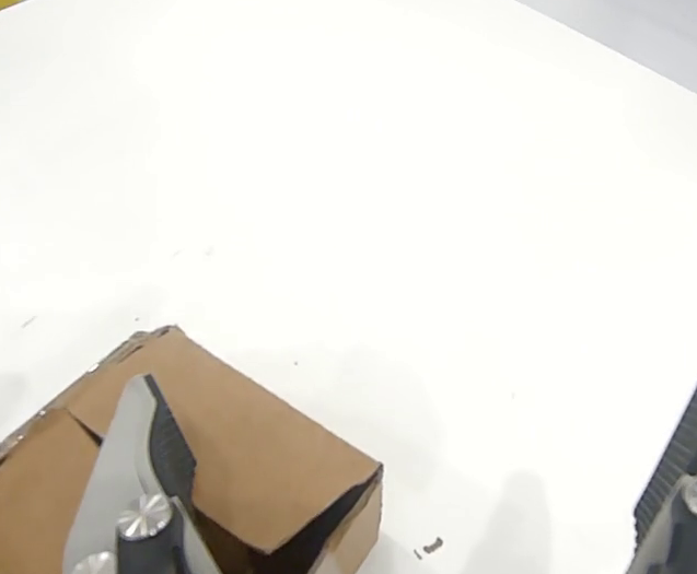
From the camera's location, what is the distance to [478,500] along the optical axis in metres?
0.204

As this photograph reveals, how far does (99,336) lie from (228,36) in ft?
0.851

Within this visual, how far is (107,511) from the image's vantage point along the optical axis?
0.086 metres

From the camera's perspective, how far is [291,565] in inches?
5.05

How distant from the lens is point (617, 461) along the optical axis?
0.214 m

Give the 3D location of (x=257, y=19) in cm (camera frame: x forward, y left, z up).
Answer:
(42.4, 6.5, 20.4)

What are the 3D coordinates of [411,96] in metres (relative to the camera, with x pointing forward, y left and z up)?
(0.370, -0.047, 0.131)

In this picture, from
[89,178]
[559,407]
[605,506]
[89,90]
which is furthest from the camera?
[89,90]

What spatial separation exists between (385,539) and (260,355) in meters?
0.099

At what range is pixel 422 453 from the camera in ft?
0.711

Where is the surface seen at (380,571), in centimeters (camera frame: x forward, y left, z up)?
(18.9, -1.3, -10.7)

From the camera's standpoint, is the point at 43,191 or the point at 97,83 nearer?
the point at 43,191

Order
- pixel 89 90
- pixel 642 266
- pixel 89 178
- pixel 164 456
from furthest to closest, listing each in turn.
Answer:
pixel 89 90 → pixel 89 178 → pixel 642 266 → pixel 164 456

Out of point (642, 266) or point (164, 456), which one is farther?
point (642, 266)

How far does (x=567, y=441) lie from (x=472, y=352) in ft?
0.194

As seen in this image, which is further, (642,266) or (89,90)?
(89,90)

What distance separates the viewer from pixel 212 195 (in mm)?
308

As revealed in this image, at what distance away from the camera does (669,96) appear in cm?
38.3

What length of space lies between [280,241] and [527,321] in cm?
13.6

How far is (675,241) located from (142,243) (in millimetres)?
299

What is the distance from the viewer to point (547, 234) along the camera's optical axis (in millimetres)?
295

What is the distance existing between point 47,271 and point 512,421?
0.237m

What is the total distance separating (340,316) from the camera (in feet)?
0.850
